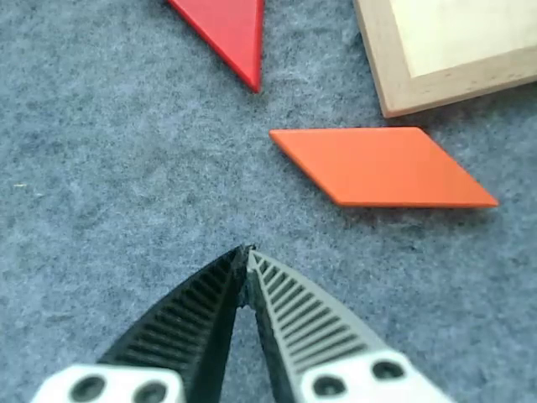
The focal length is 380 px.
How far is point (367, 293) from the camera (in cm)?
12.8
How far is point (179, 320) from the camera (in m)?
0.093
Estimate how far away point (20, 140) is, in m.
0.152
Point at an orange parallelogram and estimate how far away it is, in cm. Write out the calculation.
Pixel: (382, 166)
Edge pixels: (383, 207), (384, 128)
Apparent size = √((384 − 383)² + (207 − 128)²) = 79 px
Actual size ≈ 2.5 cm
Distance from the camera = focal length × actual size ÷ apparent size = 380 × 2.5 ÷ 79 = 12.0 cm
